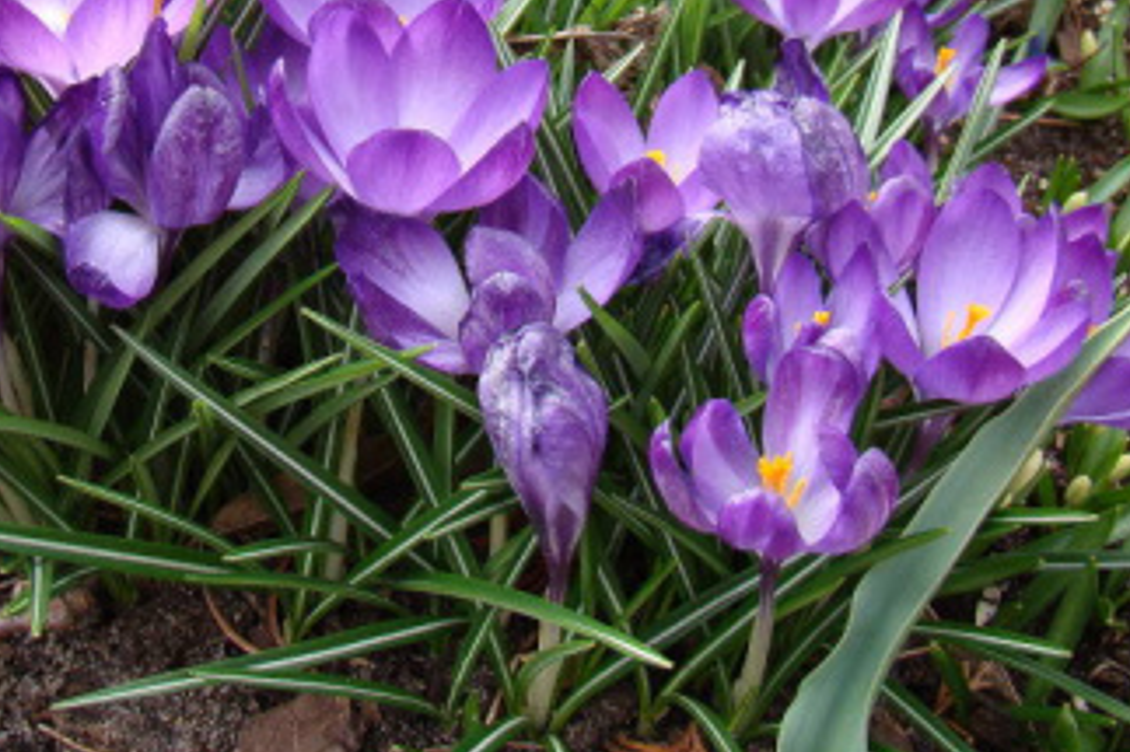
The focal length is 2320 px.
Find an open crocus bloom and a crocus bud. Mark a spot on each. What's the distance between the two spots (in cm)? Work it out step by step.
Open crocus bloom: pixel (407, 106), depth ≈ 46.7 cm
Crocus bud: pixel (547, 435), depth ≈ 42.3 cm
Gap across the image ≈ 6.5 cm
Depth gap = 46.7 - 42.3 = 4.4 cm
Distance = √(gap across the image² + depth gap²) = √(6.5² + 4.4²) = 7.8 cm
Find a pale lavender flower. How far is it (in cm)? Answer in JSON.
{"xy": [781, 470], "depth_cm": 43.4}
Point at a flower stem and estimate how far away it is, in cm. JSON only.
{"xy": [757, 648], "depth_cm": 45.5}
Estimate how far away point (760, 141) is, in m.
0.452
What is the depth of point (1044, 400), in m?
0.437
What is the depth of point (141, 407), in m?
0.506
